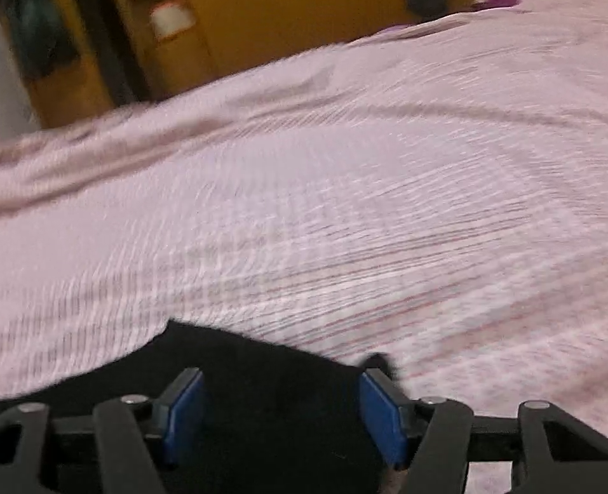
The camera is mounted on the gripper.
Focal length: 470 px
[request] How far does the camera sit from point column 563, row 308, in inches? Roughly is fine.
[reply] 8 inches
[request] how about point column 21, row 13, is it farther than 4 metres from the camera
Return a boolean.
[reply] false
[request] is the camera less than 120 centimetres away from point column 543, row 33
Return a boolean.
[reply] true
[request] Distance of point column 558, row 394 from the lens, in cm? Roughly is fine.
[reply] 16 centimetres
